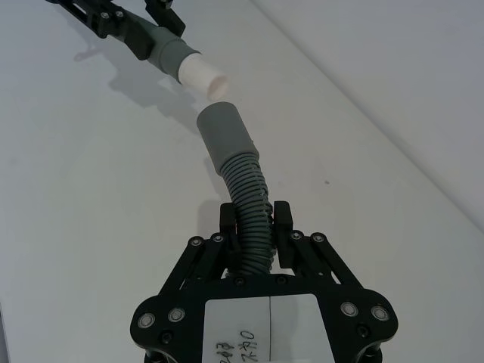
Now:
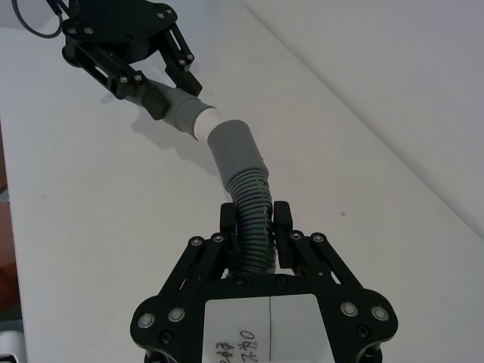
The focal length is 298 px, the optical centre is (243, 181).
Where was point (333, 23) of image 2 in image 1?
out of view
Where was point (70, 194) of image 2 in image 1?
[46, 151]
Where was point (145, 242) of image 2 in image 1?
[128, 198]
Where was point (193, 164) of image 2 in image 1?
[176, 123]
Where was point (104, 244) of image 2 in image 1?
[85, 200]
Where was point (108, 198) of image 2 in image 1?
[87, 155]
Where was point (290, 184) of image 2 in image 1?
[274, 143]
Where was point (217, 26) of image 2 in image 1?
out of view
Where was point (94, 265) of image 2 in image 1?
[75, 220]
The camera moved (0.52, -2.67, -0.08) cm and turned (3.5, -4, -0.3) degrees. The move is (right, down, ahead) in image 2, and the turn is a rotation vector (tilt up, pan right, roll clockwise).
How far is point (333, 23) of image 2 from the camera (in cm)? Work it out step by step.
Same point in image 1: out of view, so can't triangulate
Depth ≈ 45.2 cm
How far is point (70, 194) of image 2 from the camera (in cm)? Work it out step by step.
Same point in image 1: (46, 151)
Lens distortion: small
With the camera's turn undone = (46, 151) rotated by (-3.5, 4, 0.3) degrees = (75, 169)
Disparity in y = 169 - 194 = -25 px
Pixels from centre = 169 - 181 = -12 px
Depth = (focal length * move down - pixels from centre * move ahead) / disparity = (298 * (-2.67) - (-12) * (-0.08)) / (-25) = (-795.66 - 0.96) / (-25) = -796.62 / (-25) = 31.9 cm
